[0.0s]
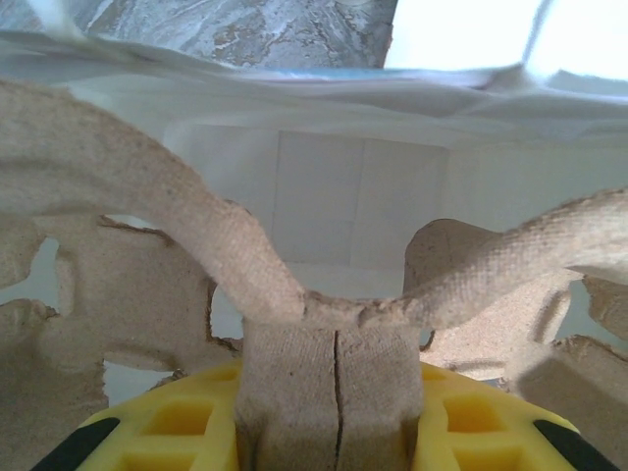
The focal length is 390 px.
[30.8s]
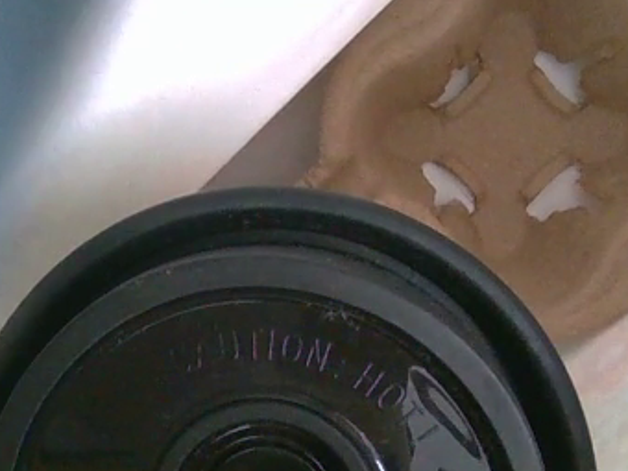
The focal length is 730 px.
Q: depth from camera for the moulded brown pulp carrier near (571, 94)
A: ~9 inches
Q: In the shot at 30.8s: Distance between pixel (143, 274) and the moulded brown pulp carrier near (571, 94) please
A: ~7 inches
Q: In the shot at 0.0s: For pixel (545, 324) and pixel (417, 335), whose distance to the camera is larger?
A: pixel (545, 324)
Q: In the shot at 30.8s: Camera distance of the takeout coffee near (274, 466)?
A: ~3 inches
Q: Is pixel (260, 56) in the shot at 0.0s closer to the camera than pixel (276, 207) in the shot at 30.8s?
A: no
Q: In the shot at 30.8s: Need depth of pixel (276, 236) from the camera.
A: ~4 inches
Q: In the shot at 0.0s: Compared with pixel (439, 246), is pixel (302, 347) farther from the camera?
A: no
